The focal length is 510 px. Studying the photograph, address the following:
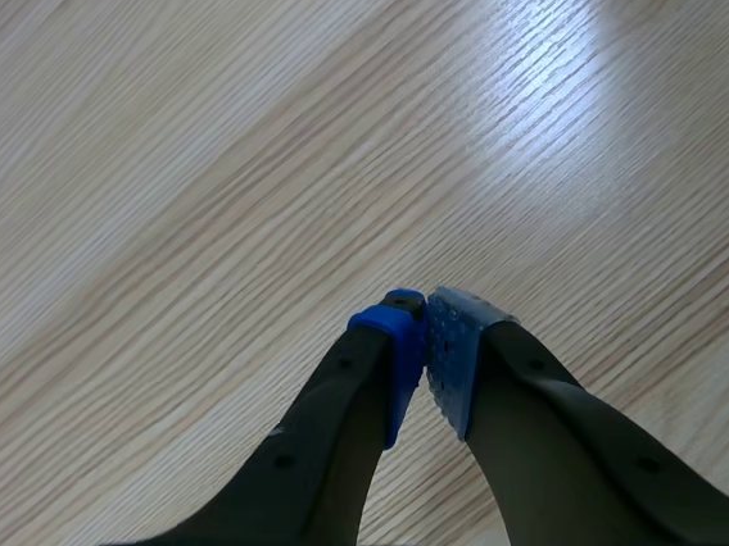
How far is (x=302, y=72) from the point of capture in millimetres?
204

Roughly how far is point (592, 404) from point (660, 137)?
0.12 meters

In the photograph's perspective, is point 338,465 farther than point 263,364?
No

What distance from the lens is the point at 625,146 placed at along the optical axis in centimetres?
15.6

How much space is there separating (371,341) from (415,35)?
146 millimetres

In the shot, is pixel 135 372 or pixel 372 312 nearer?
pixel 372 312

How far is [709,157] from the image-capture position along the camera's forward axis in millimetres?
148

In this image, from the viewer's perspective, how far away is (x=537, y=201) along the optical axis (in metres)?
0.16

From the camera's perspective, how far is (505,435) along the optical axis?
3.36 inches

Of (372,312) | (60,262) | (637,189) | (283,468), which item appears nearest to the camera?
(283,468)

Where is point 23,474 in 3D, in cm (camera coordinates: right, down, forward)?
(-14.1, 8.4, 21.0)

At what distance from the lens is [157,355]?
7.86 inches

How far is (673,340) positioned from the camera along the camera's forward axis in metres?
0.14

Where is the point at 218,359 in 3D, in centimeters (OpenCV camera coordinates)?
(-5.4, 3.3, 19.0)

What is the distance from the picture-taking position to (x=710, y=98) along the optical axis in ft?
0.49

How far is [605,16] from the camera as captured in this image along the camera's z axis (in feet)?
0.55

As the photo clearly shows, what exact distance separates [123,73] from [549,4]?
18.6 cm

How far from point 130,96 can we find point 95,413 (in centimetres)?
14.0

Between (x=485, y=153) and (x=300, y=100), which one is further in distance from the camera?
(x=300, y=100)

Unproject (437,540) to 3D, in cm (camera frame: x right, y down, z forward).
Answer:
(2.2, 8.3, 15.2)

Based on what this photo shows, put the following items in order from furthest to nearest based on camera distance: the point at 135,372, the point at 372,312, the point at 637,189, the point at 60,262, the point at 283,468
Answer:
the point at 60,262
the point at 135,372
the point at 637,189
the point at 372,312
the point at 283,468

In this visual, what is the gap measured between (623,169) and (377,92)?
9.1 cm

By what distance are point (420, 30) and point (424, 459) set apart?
0.505 feet
